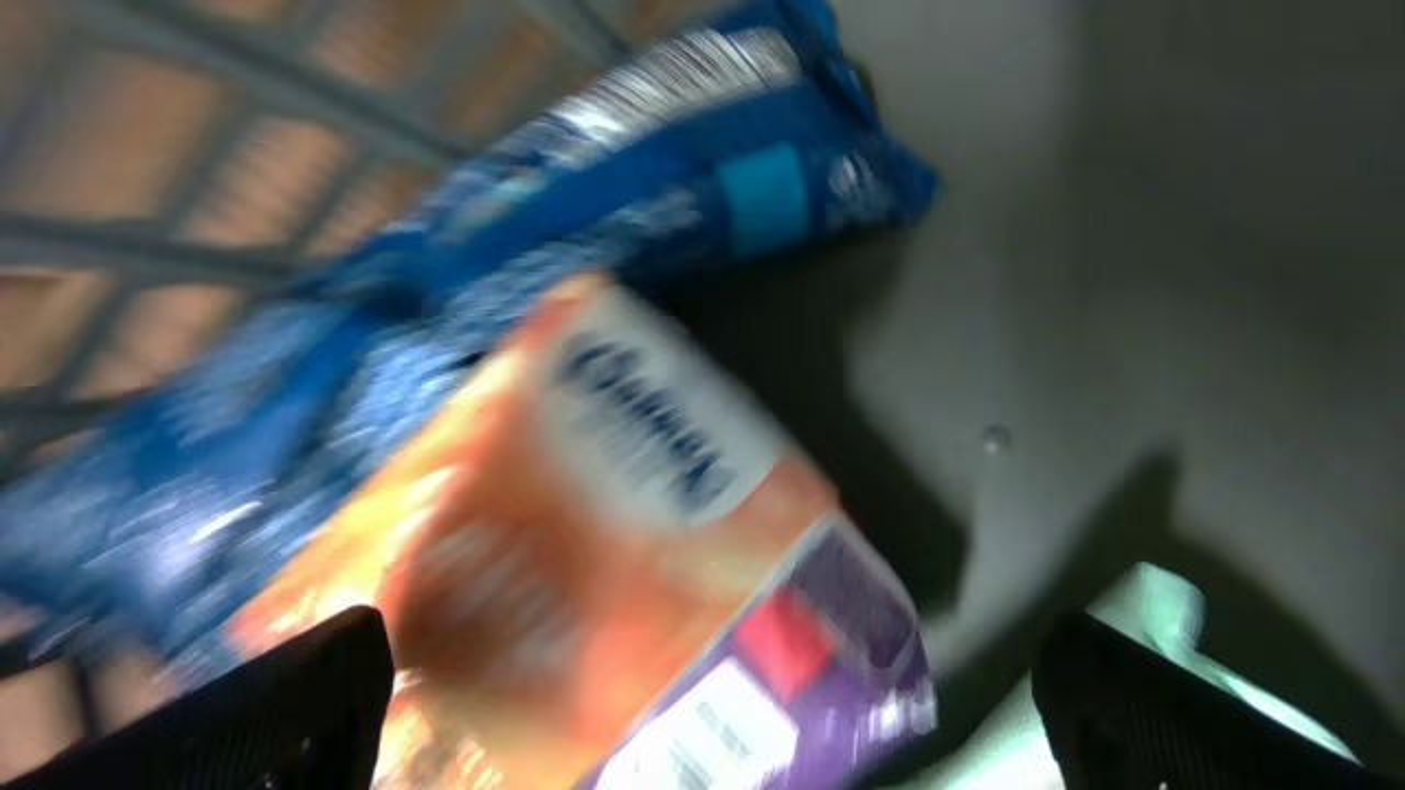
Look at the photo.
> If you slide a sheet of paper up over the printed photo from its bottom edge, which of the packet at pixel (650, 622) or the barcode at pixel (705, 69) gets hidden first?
the packet
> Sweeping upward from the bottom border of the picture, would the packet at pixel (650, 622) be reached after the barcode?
no
